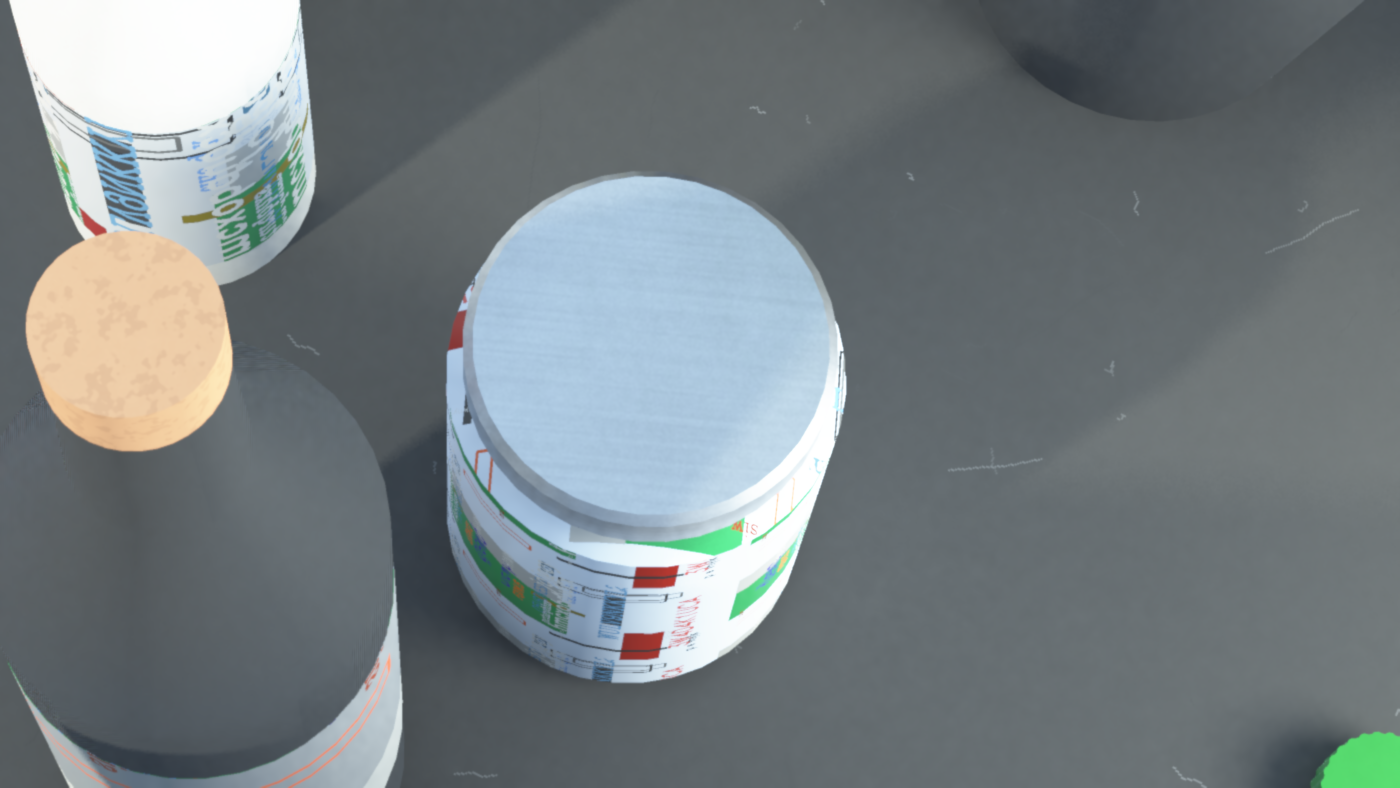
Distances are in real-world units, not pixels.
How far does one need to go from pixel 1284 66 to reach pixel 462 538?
241mm

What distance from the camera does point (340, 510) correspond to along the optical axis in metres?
0.631

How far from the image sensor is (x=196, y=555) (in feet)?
1.968

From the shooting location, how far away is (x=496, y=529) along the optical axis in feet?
2.477

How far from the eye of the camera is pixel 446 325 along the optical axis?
2.822 feet

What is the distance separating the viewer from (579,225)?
734 mm

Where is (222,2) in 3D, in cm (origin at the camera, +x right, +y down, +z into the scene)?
(-9.9, -8.1, 74.0)

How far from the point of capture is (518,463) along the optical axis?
71.8 cm

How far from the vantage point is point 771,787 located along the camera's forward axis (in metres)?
0.830

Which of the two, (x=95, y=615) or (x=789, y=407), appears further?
(x=789, y=407)

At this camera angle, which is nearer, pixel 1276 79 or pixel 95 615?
pixel 95 615

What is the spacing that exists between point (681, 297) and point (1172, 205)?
19.6 centimetres

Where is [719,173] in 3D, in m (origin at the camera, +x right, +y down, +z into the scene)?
(0.005, -0.054, 0.877)

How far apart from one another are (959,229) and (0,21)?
24.2 cm

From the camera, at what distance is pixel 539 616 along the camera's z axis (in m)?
0.793

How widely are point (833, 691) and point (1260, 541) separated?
11.1cm

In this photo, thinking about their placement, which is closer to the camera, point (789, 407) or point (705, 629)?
point (789, 407)
